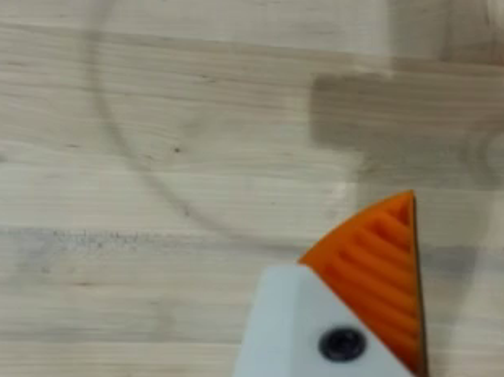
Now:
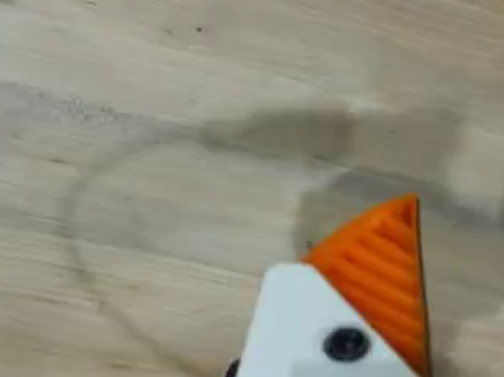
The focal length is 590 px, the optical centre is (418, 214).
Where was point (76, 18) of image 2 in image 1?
[64, 161]
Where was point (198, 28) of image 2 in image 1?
[175, 149]
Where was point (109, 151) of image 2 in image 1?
[127, 269]
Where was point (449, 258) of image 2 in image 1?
[446, 305]
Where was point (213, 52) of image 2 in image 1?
[194, 167]
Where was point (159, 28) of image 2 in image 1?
[140, 155]
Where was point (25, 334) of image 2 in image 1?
out of view
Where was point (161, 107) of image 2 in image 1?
[161, 224]
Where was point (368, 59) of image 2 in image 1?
[340, 144]
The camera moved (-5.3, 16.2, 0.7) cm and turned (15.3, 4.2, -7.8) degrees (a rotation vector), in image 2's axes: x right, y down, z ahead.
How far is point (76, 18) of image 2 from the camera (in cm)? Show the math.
Match in image 1: (64, 161)
Lens distortion: small
Without the rotation = (64, 161) rotated by (-15.3, -4.2, 7.8) degrees = (2, 267)
Disparity in y = 267 - 18 = 249 px
Pixels from centre = 267 - 214 = 53 px
Depth = (focal length · move down - pixels from centre · move ahead) / disparity = (590 · 16.2 - 53 · 0.7) / 249 = (9558 - 37.1) / 249 = 9520.9 / 249 = 38.2 cm
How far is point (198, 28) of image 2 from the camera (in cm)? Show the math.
Match in image 1: (175, 149)
Lens distortion: small
Without the rotation = (175, 149) rotated by (-15.3, -4.2, 7.8) degrees = (124, 271)
Disparity in y = 271 - 28 = 243 px
Pixels from centre = 271 - 214 = 57 px
Depth = (focal length · move down - pixels from centre · move ahead) / disparity = (590 · 16.2 - 57 · 0.7) / 243 = (9558 - 39.9) / 243 = 9518.1 / 243 = 39.2 cm
